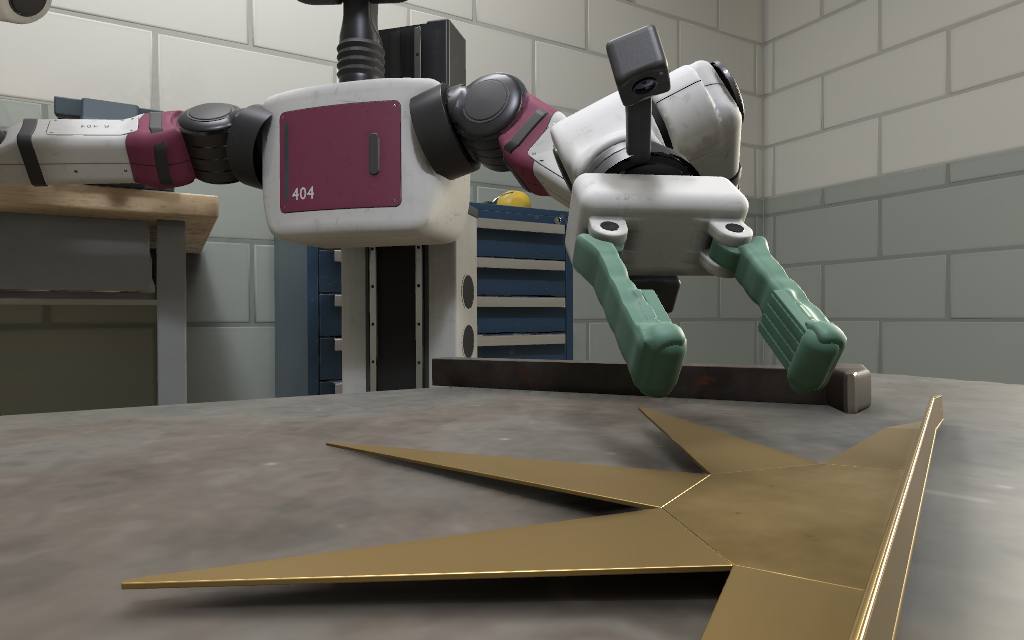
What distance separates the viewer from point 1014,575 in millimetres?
148

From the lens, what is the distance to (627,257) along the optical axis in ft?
1.036

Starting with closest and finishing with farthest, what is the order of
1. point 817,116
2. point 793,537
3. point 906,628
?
point 906,628 → point 793,537 → point 817,116

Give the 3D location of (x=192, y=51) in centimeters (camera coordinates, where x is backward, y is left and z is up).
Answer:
(-159.0, 83.1, 69.9)

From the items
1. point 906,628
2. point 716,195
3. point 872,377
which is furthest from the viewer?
point 872,377

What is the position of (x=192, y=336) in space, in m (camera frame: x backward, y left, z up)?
(-1.591, 0.832, -0.043)

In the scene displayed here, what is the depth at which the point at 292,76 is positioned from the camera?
171.2cm

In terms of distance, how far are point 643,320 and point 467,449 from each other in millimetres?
110

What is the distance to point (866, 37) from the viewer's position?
2.279 meters

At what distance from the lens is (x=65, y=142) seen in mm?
783

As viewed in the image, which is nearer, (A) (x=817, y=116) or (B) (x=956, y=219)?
(B) (x=956, y=219)

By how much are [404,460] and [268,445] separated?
8.7 centimetres

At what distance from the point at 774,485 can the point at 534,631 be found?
107 millimetres

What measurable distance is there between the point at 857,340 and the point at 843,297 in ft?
0.570

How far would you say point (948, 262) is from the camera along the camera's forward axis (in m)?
2.046

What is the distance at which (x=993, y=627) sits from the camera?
12.4 cm

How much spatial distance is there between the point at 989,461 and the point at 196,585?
304 mm

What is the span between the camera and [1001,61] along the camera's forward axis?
1.910 meters

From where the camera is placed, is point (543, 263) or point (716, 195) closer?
point (716, 195)

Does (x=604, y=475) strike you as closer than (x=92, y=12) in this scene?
Yes

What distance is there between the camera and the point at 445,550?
0.147 metres

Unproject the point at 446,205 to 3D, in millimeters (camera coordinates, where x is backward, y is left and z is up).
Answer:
(-815, 87, 153)

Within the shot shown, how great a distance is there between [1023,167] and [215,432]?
2.361 metres
